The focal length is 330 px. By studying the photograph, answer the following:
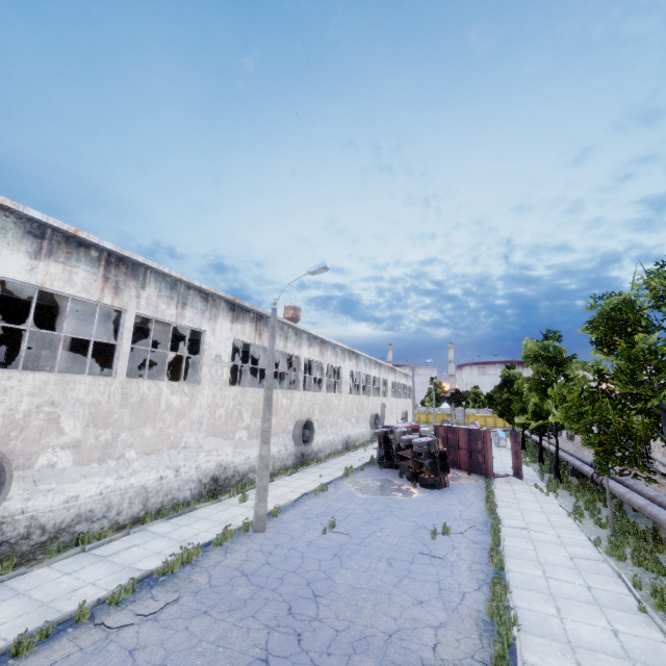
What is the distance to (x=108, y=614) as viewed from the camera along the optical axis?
744 centimetres

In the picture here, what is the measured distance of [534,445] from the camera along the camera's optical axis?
38750 millimetres

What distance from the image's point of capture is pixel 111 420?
12.0m

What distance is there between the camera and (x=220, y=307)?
685 inches

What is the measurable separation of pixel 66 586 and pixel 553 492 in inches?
868

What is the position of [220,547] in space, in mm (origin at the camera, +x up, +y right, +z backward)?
(-7053, -3706, -10930)

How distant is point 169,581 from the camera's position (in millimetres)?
8891

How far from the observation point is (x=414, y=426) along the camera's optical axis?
2577 cm

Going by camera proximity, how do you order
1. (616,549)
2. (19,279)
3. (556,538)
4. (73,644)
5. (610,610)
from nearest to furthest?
(73,644) < (610,610) < (19,279) < (616,549) < (556,538)

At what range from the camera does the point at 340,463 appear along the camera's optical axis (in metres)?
26.1

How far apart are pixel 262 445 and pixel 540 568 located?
32.4 ft

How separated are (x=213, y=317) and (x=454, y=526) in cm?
1438

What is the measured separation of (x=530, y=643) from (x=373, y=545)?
5.32 m

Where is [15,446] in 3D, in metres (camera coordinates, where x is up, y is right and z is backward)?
(-3.25, -9.07, -9.50)

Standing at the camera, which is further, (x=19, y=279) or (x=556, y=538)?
(x=556, y=538)

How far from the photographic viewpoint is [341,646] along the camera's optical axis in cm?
673

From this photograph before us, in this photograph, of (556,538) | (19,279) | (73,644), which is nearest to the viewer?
(73,644)

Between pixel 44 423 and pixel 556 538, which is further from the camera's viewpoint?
pixel 556 538

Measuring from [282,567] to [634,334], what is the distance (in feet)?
40.2

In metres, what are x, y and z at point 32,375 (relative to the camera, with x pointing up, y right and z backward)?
(-1.26, -8.98, -9.96)

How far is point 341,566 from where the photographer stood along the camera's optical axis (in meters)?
9.96

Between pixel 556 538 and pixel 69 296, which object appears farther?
pixel 556 538

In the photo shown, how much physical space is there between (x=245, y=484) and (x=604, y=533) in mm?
16139
